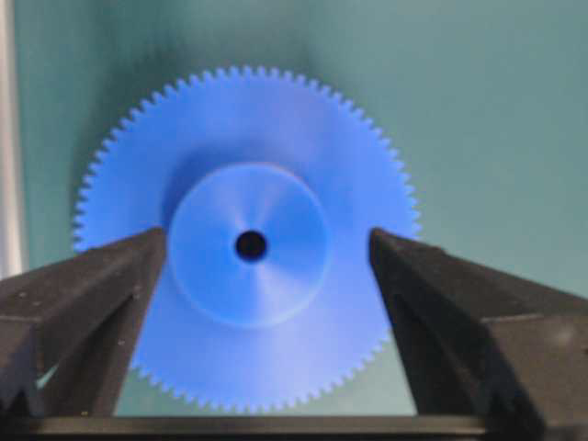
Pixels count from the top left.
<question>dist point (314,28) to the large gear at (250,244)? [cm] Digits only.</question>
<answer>6.8</answer>
